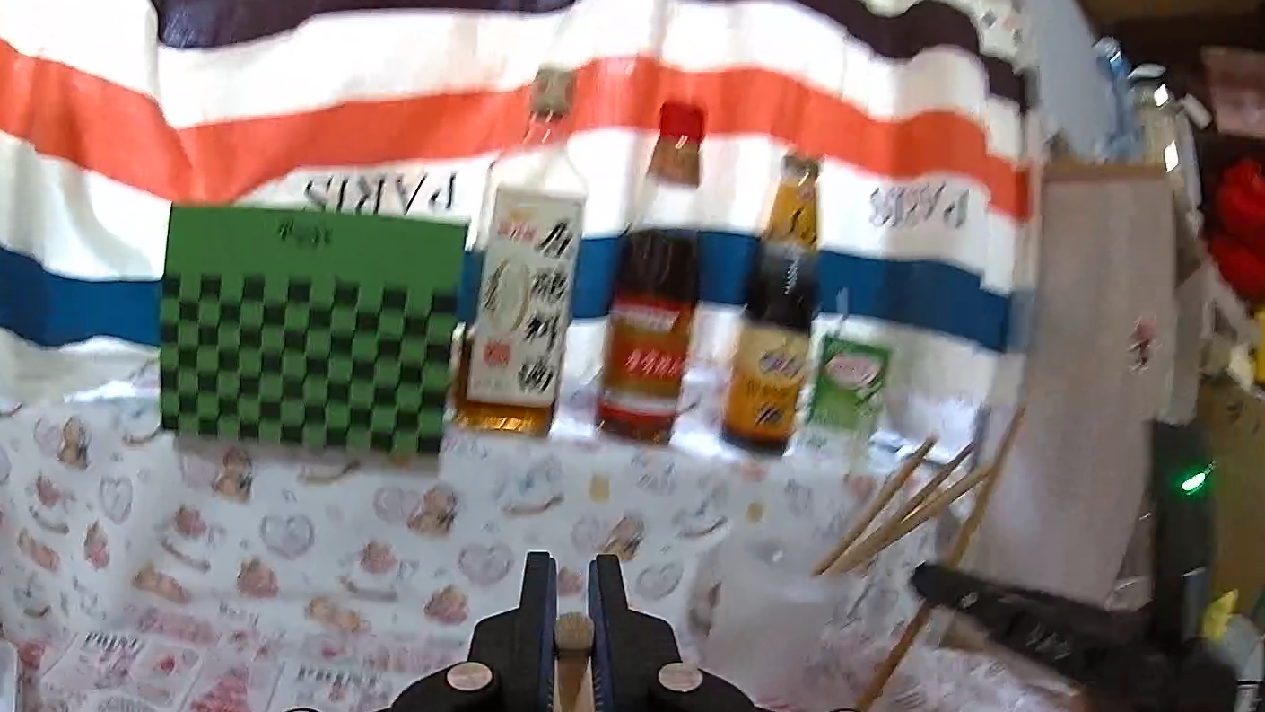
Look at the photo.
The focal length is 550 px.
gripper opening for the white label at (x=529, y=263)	2in
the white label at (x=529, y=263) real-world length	5in
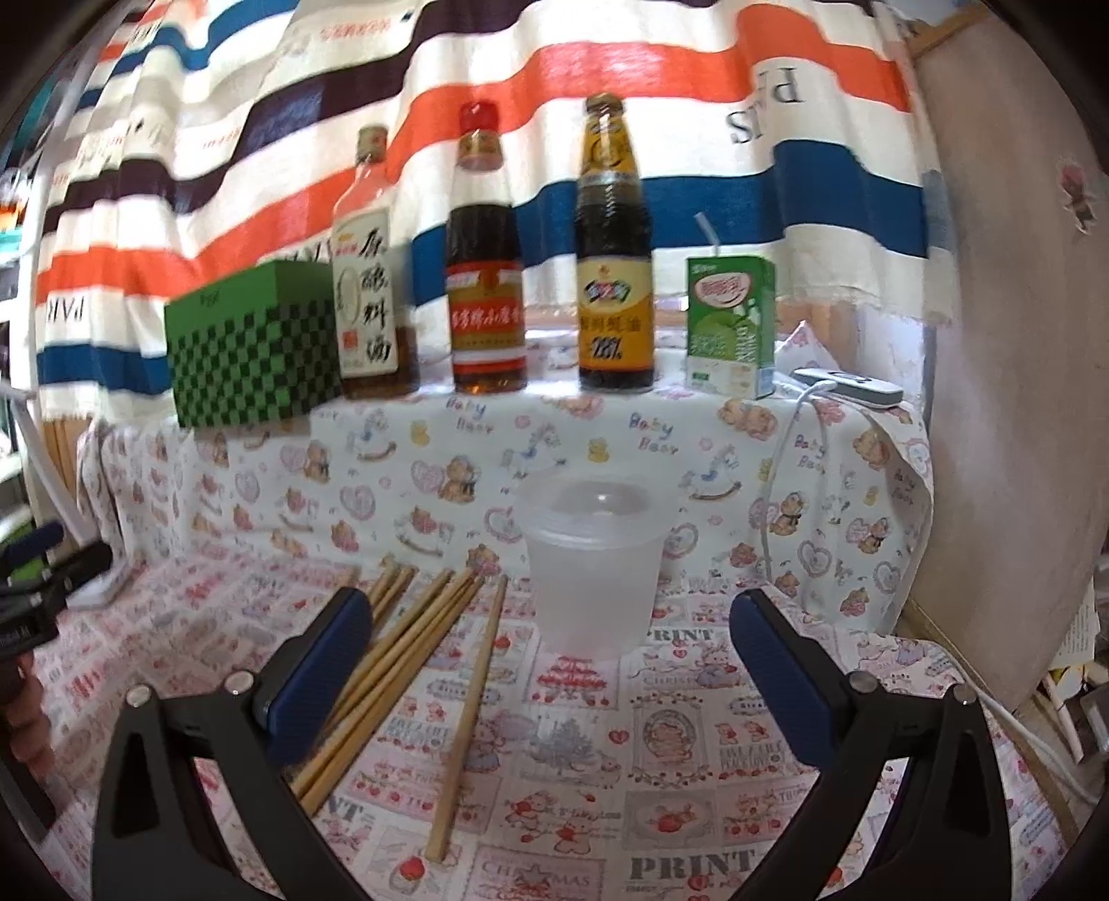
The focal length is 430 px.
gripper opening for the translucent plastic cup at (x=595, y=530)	3in
